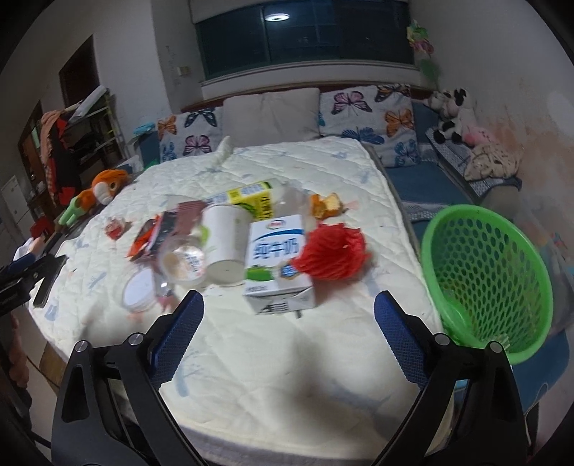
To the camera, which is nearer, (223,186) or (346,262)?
(346,262)

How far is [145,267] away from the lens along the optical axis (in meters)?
0.296

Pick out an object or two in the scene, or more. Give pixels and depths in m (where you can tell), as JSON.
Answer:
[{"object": "green basket", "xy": [488, 279]}, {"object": "clear lid", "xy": [184, 262]}, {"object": "white cup", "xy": [226, 247], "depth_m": 0.228}, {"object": "milk carton", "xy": [277, 265], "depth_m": 0.214}, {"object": "quilt", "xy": [287, 358], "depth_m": 0.179}, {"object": "red paper ball", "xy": [332, 252], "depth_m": 0.202}]

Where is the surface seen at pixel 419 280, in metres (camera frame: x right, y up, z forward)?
(0.150, -0.057, 0.216)

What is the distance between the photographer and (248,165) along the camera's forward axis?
0.523 metres

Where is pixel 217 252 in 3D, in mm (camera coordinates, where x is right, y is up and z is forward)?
(-75, -23, 224)

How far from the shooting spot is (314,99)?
105.3cm

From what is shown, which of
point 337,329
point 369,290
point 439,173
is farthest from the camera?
point 439,173

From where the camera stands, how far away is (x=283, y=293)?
195mm

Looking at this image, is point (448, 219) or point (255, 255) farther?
point (448, 219)

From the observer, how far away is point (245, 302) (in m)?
0.233

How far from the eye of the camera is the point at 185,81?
147.8 centimetres

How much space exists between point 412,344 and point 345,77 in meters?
2.078

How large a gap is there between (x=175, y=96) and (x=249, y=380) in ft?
6.430

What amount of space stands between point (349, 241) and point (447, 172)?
1.180 meters

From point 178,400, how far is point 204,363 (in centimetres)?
5.2

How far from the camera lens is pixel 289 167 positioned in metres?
0.477

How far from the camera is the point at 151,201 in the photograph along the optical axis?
1.570 feet
